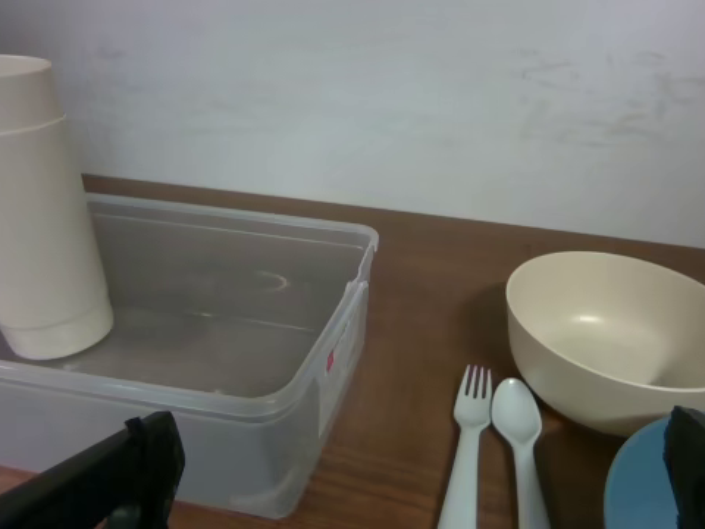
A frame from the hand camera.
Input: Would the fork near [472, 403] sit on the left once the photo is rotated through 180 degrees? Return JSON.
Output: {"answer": "yes"}
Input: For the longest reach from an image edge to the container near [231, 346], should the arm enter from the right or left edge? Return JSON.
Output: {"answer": "right"}
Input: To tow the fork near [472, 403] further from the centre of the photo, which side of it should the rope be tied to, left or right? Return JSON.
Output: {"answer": "right"}
